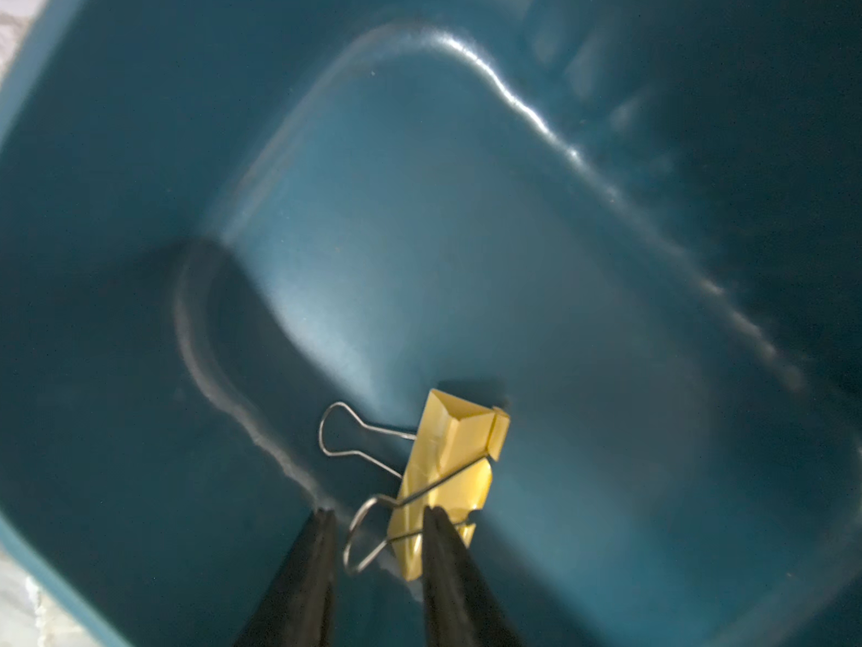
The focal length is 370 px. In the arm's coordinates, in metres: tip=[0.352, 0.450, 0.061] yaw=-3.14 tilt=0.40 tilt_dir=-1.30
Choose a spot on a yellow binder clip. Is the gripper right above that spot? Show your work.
Yellow binder clip: pixel (461, 431)
Spot straight below the gripper: (392, 464)
Error right in the picture ≈ 0.022 m
Error up in the picture ≈ 0.017 m
Picture right, in the arm's axes = (cos(yaw), sin(yaw)) = (cos(-3.14), sin(-3.14)) = (-1.000, -0.002)
Picture up, in the arm's axes = (-sin(yaw), cos(yaw)) = (0.002, -1.000)
Move = error right × picture right + error up × picture up = 0.022 × (-1.000, -0.002) + 0.017 × (0.002, -1.000) = (-0.022, -0.017) m
New position = tip + move = (0.352, 0.450) + (-0.022, -0.017) = (0.330, 0.433) m
Length of the move = √((-0.022)² + (-0.017)²) = 0.028 m
Lined up (within 0.02 m)? 0.028 ≥ 0.02, so no
